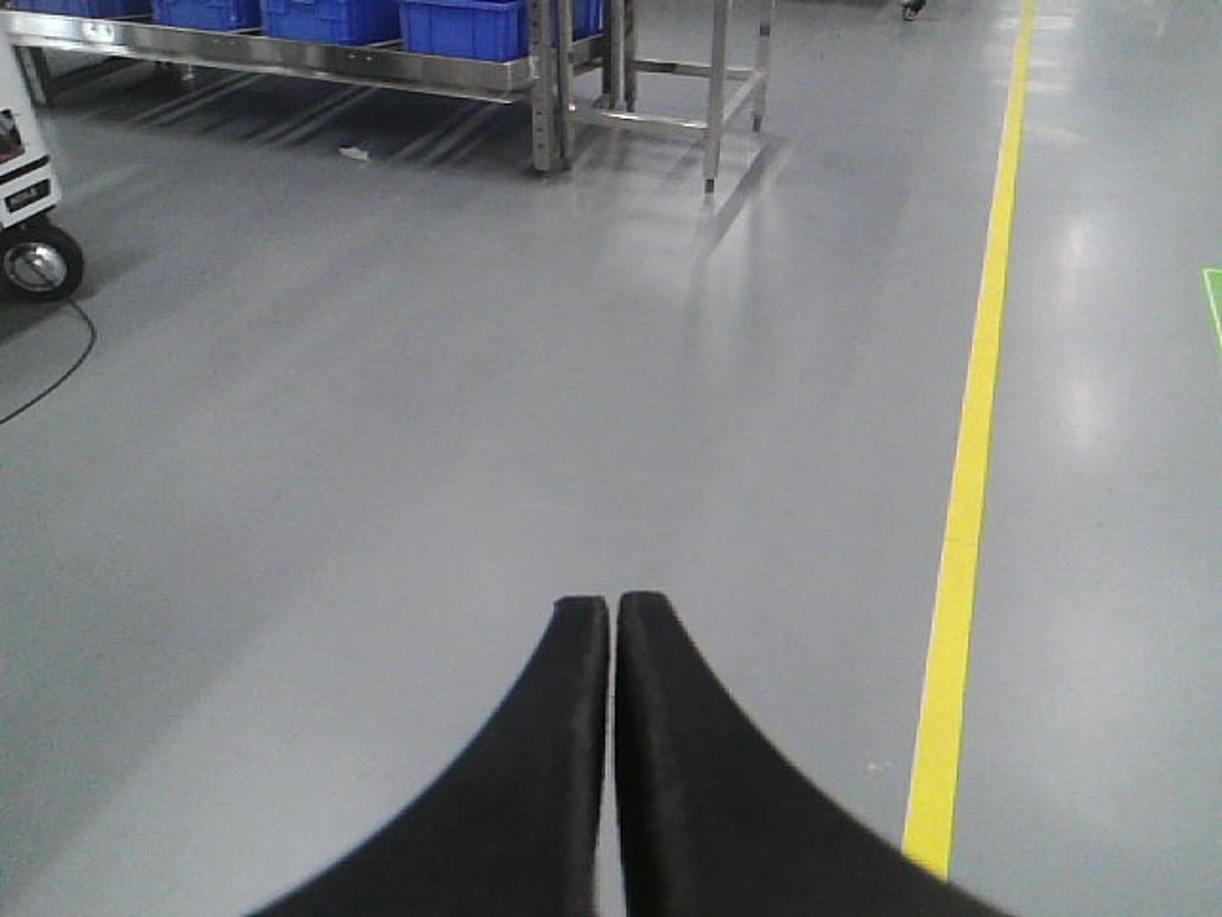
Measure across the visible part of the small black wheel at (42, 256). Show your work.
Physical size ≈ 18.3 cm
Opposite edges: (42, 222), (42, 300)
Size in pixels = 300 − 222 = 78 px
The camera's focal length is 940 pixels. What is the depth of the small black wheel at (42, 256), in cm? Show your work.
Depth = focal length × physical size / size in pixels = 940 × 18.3 / 78 = 220.5 cm
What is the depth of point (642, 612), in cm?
11.4
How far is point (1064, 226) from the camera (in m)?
2.639
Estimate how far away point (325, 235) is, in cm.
257.4
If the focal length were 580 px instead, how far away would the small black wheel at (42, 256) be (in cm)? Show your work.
Depth = focal length × physical size / size in pixels = 580 × 18.3 / 78 = 136.1 cm
